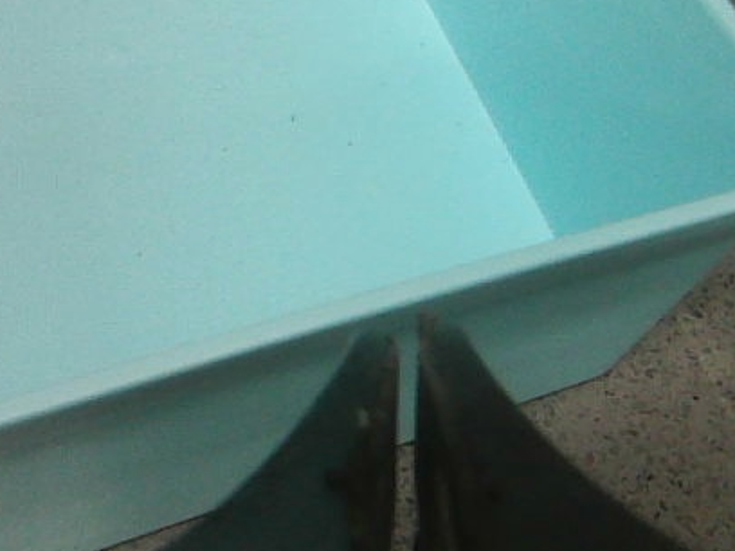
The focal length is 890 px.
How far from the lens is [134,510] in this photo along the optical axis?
192 millimetres

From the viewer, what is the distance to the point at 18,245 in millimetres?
249

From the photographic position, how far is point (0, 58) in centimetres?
28.0

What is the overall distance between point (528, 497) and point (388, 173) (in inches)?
7.87

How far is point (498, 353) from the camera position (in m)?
0.184

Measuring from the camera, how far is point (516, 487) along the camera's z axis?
7.7 centimetres

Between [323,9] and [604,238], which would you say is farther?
[323,9]

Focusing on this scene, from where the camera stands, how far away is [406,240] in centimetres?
25.9

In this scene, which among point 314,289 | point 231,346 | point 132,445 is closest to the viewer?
point 231,346

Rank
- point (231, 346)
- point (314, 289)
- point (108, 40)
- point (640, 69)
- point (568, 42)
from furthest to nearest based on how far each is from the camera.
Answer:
point (108, 40) → point (314, 289) → point (568, 42) → point (640, 69) → point (231, 346)

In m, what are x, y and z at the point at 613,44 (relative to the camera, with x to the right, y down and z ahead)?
(0.059, -0.055, 0.205)

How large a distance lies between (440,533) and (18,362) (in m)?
0.168

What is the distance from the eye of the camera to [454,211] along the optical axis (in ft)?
0.867

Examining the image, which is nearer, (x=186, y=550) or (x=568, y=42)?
(x=186, y=550)

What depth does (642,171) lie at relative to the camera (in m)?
0.208

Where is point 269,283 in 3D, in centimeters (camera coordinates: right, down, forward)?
(-2.7, 0.2, 24.9)

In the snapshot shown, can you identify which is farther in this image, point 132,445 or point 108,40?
point 108,40

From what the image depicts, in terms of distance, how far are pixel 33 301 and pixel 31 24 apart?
101 mm

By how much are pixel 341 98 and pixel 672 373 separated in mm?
130

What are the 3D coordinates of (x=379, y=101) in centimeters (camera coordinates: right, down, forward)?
(0.4, -5.6, 28.3)

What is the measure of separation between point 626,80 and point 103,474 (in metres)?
0.140

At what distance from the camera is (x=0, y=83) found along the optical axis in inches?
10.81

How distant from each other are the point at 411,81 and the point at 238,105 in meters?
0.057
